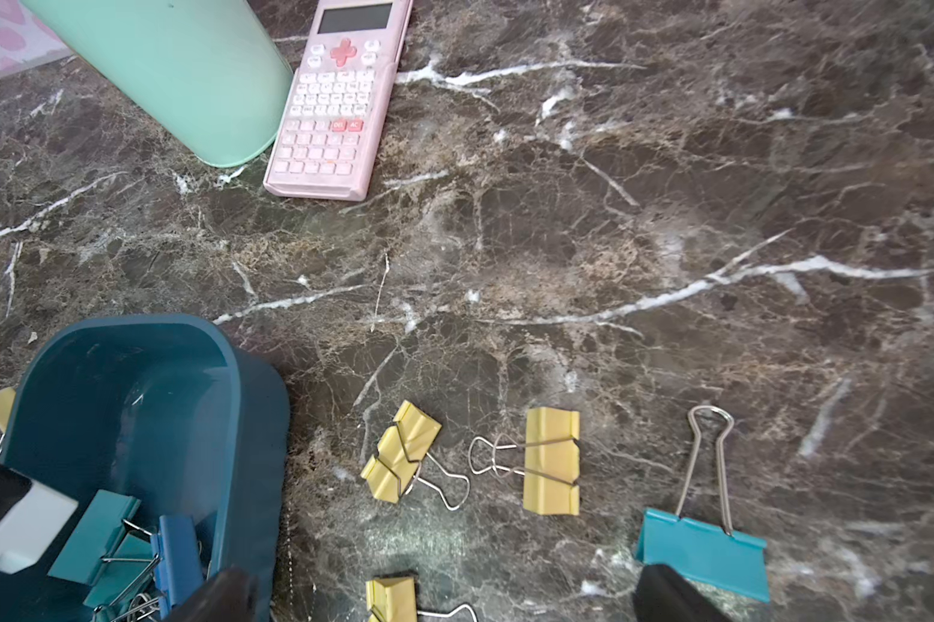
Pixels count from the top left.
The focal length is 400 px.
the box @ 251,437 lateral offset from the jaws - left by 3.9 inches
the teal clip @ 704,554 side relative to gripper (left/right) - right
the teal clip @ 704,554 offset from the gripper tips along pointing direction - 2.7 inches
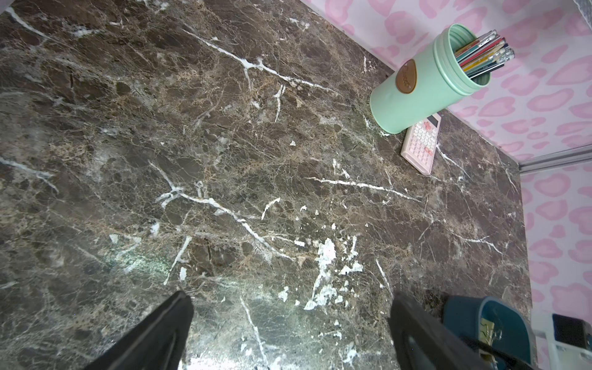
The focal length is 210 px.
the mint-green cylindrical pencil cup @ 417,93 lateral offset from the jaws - right by 8.6 inches
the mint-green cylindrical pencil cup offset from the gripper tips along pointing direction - 12.5 inches
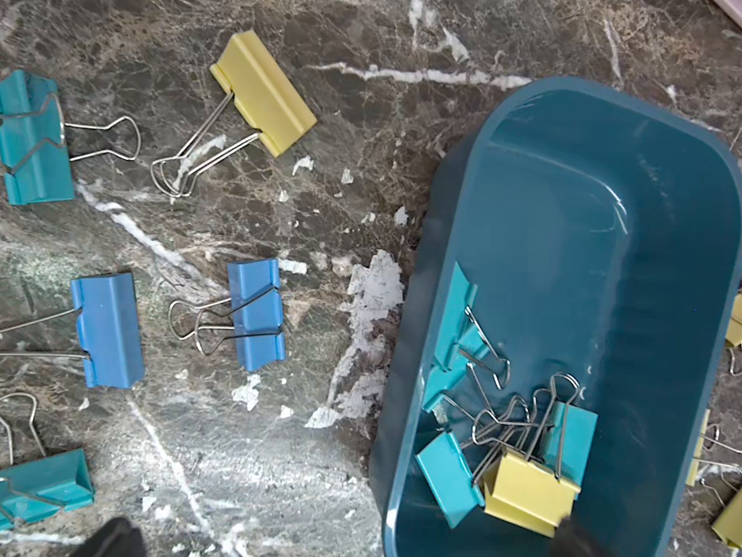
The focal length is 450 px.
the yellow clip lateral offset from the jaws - right by 4.3 inches
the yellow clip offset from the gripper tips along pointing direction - 4.7 inches
